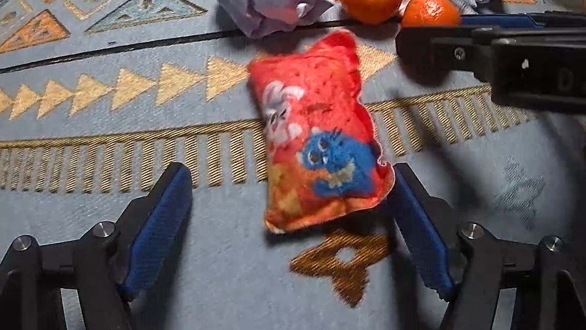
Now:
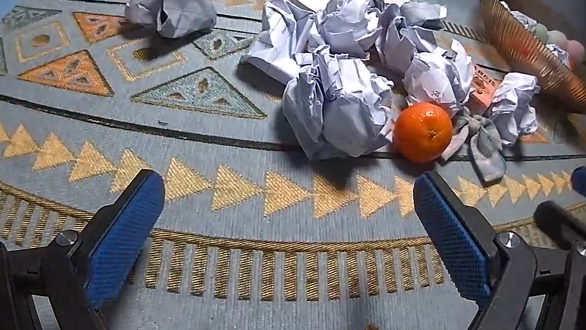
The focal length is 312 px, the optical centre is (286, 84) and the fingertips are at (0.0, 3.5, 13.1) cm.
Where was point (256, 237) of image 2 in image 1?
[199, 122]
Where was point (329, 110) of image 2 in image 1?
out of view
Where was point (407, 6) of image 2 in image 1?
out of view
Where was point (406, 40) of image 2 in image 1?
out of view
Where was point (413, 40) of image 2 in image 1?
out of view
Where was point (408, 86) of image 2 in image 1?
out of view
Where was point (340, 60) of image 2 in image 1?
out of view
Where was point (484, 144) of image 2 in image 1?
[452, 1]
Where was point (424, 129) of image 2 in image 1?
out of view
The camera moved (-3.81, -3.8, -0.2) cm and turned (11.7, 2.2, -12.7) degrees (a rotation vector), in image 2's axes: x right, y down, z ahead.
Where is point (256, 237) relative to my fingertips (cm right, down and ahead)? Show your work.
In image 1: (199, 122)
Lens distortion: noticeable, but triangulation still works here
With the camera's turn undone = (199, 122) rotated by (-11.7, -2.2, 12.7) degrees = (168, 167)
Disparity in x = 168 − 256 = -88 px
Pixels from centre = 168 − 286 = -118 px
Depth = (focal length × move right − pixels from centre × move ahead) ÷ disparity = (312 × (-3.81) − (-118) × (-0.2)) ÷ (-88) = (-1188.72 − 23.6) ÷ (-88) = -1212.32 ÷ (-88) = 13.8 cm
Right of the camera ≈ -1.5 cm
Down from the camera ≈ 7.4 cm
Offset = (right, down, depth) − fingertips = (-1.5, 7.4, 13.8) − (0.0, 3.5, 13.1) = (-1.5, 3.9, 0.7) cm
Would closing now pinch that exact spot? no
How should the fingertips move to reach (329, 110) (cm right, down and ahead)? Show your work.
In image 1: out of view, so can't triangulate
Depth by eye ≈ 16.1 cm
Right of the camera = (x − centre x) × depth ÷ focal length = (329 − 286) × 16.1 ÷ 312 = 2.2 cm
Down from the camera = (y − centre y) × depth ÷ focal length = (110 − 84) × 16.1 ÷ 312 = 1.3 cm
Offset = (right, down, depth) − fingertips = (2.2, 1.3, 16.1) − (0.0, 3.5, 13.1) = (2.2, -2.2, 3.0) cm
Would closing now pinch that exact spot? no
